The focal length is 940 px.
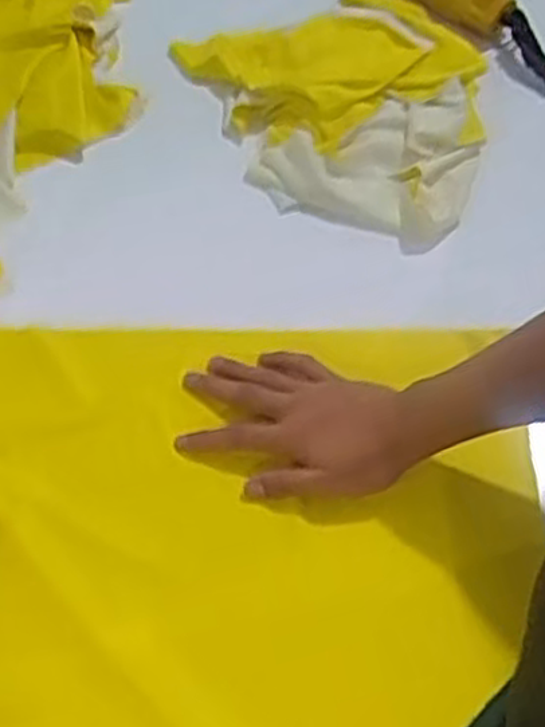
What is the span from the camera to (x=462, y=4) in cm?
105.1

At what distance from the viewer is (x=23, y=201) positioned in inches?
36.84

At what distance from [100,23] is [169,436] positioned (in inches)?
21.12

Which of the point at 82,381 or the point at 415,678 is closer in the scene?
the point at 415,678

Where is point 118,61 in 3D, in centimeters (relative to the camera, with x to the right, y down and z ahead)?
(-18.2, -35.8, 112.9)

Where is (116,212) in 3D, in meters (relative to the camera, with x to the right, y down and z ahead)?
(-0.154, -0.149, 0.939)

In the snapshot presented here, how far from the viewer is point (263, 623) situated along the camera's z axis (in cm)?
69.7

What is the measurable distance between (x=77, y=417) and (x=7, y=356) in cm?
8.2

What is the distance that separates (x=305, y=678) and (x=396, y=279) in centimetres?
39.0

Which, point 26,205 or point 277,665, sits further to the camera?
point 26,205

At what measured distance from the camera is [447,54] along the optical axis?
1.005 meters

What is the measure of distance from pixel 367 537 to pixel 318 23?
568 millimetres

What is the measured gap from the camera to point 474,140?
950mm

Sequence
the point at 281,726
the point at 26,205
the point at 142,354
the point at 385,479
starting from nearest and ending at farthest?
the point at 281,726, the point at 385,479, the point at 142,354, the point at 26,205

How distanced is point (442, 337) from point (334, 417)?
0.189 meters

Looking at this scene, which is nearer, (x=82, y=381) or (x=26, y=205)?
(x=82, y=381)

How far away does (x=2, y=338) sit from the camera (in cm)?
82.2

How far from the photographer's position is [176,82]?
101.3 cm

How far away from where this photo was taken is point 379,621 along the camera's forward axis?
2.268 ft

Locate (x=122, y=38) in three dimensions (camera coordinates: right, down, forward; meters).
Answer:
(-0.176, -0.383, 1.124)

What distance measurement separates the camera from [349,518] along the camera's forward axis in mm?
739

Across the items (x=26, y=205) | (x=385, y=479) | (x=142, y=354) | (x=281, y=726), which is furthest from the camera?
(x=26, y=205)

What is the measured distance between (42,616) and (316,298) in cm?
37.8
